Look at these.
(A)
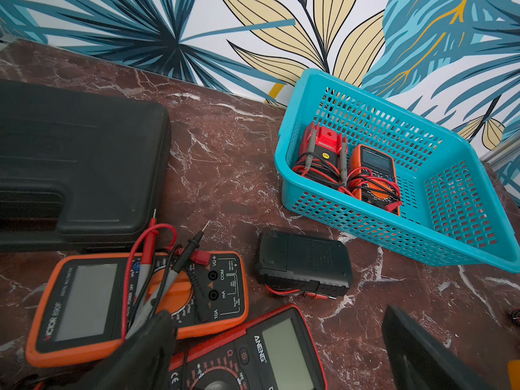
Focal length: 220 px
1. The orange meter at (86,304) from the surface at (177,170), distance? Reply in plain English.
About 188 millimeters.
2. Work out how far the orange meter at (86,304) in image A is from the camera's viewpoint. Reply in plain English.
It's roughly 200 millimeters from the lens.
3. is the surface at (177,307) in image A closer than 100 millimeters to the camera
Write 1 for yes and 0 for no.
0
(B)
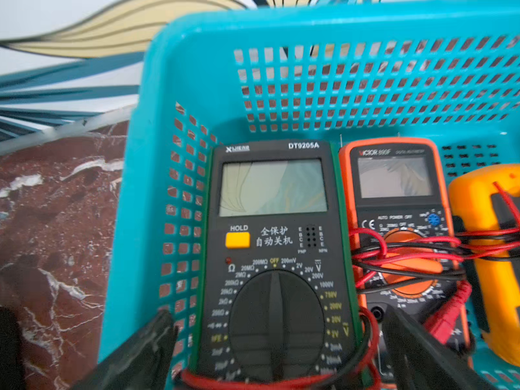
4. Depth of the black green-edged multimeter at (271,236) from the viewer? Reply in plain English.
Roughly 118 millimeters from the viewpoint.
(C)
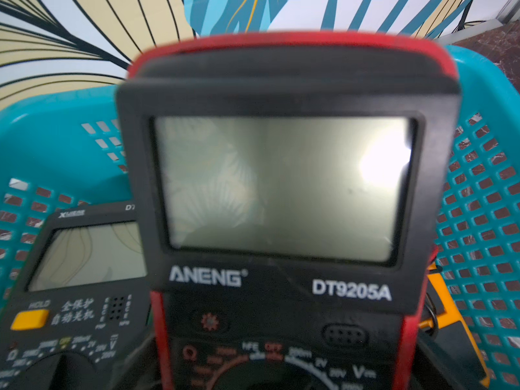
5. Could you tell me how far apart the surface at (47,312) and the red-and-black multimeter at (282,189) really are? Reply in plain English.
I'd say 141 millimeters.
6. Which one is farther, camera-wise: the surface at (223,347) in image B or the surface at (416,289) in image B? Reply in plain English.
The surface at (416,289) in image B.
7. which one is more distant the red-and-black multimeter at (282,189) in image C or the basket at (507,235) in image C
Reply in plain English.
That would be the basket.
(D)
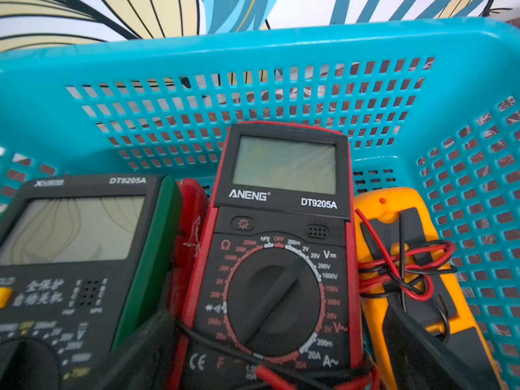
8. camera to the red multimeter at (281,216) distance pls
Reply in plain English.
Somewhere near 120 millimeters.
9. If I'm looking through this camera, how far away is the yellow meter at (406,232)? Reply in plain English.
Roughly 145 millimeters from the viewpoint.
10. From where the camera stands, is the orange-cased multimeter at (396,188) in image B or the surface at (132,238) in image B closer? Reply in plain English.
Looks like the surface at (132,238) in image B.
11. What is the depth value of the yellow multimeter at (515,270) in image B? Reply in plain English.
Close to 145 millimeters.
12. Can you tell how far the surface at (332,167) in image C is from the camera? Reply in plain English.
The camera is 51 millimeters from the surface at (332,167) in image C.
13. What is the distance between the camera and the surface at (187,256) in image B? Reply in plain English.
147 millimeters or so.
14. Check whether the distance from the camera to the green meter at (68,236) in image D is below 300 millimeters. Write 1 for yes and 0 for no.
1
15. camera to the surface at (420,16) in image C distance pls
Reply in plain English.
About 287 millimeters from the camera.
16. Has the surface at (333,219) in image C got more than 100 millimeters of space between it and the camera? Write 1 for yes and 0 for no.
0
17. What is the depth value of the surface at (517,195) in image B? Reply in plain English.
The depth is 151 millimeters.
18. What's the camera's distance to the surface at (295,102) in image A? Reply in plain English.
The surface at (295,102) in image A sits about 325 millimeters away.
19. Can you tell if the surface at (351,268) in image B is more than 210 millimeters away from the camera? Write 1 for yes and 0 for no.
0
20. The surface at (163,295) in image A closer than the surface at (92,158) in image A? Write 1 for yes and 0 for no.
1
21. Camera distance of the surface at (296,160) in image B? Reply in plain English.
It's 136 millimeters away.
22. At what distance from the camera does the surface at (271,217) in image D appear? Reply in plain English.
It's 120 millimeters away.
